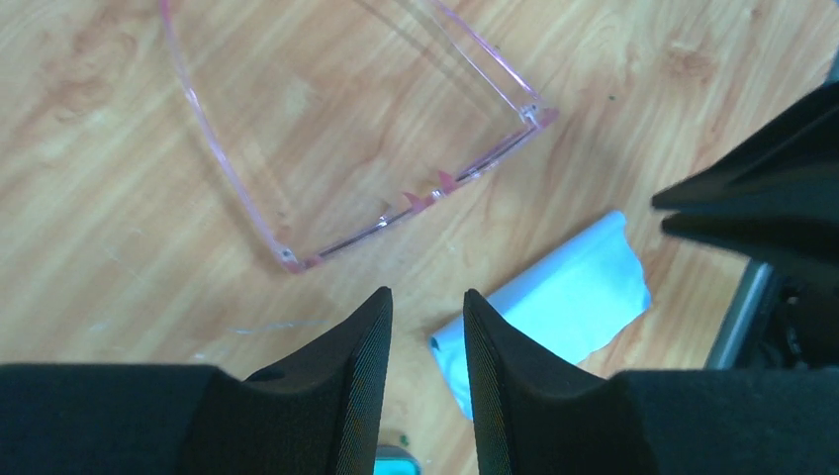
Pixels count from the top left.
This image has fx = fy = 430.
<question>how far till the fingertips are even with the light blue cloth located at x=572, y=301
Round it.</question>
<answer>2 inches forward.</answer>
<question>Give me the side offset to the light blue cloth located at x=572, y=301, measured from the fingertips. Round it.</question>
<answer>3 inches right, approximately.</answer>
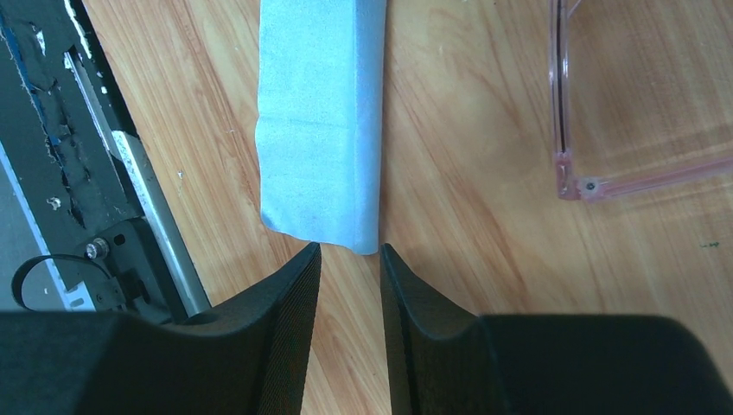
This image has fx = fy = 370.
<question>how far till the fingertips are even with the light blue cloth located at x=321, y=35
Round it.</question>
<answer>3 inches forward.</answer>
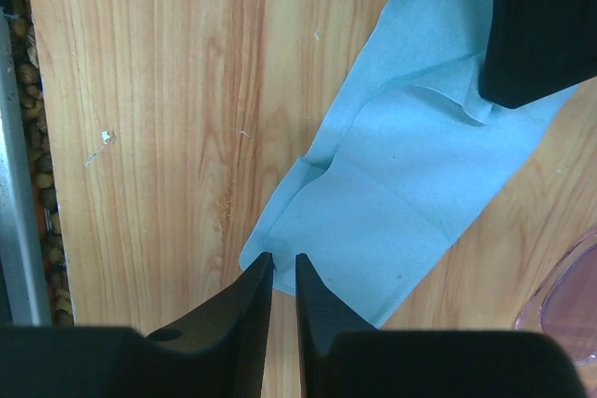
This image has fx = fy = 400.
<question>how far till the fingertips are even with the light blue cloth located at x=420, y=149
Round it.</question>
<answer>1 inch forward.</answer>
